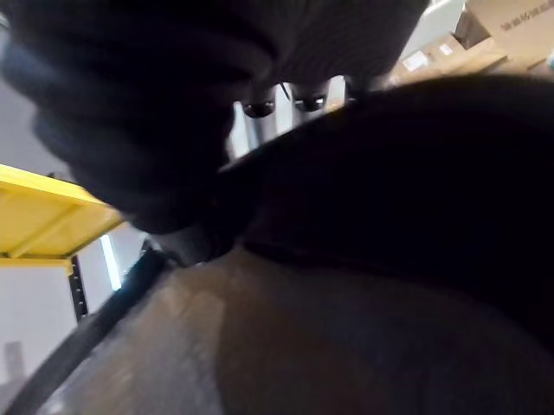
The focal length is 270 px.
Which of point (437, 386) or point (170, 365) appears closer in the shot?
point (437, 386)

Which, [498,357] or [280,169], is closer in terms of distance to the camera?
[498,357]

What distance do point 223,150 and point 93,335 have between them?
0.259 ft

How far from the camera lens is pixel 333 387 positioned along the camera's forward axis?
94mm

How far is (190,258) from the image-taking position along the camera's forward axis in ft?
0.392

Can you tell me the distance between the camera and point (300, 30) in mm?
72

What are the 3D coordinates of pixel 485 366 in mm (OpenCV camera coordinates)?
(69, 46, 84)

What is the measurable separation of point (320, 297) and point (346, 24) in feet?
0.305

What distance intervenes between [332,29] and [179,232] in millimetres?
84

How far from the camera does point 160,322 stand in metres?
0.119

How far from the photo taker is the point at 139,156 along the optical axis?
0.078 meters

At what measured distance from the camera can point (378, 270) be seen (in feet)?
0.375

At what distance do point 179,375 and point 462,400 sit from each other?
0.115 metres

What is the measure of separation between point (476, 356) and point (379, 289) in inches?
1.37

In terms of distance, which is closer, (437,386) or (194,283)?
(437,386)

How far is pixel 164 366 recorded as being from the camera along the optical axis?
0.402 feet

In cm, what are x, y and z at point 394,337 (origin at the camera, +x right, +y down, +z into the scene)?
(4.5, 4.1, 9.5)

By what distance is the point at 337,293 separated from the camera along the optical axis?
11.1 centimetres

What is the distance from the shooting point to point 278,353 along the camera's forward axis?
10.1 centimetres

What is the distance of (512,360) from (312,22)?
0.116 meters

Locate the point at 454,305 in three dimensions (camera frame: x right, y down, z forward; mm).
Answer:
(69, 31, 99)
